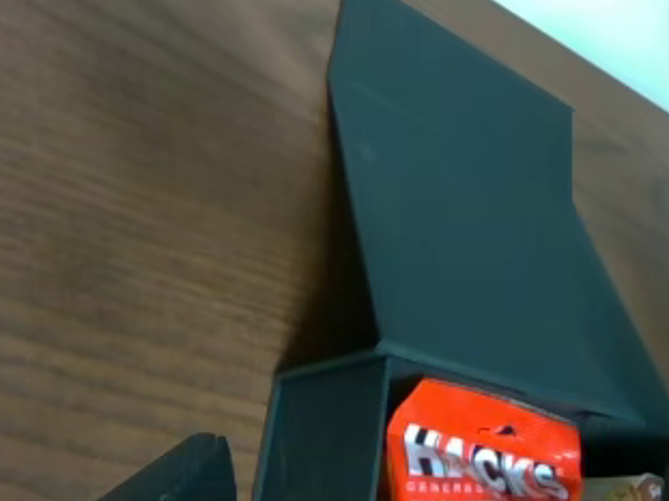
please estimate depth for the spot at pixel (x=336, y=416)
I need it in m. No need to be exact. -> It's about 0.28 m away.
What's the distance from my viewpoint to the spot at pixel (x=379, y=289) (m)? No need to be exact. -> Looks like 0.28 m.
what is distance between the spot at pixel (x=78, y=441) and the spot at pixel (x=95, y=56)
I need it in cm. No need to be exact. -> Just about 16 cm.
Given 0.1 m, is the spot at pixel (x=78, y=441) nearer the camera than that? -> No
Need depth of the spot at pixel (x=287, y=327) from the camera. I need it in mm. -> About 334 mm.
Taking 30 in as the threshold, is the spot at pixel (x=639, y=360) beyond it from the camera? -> No
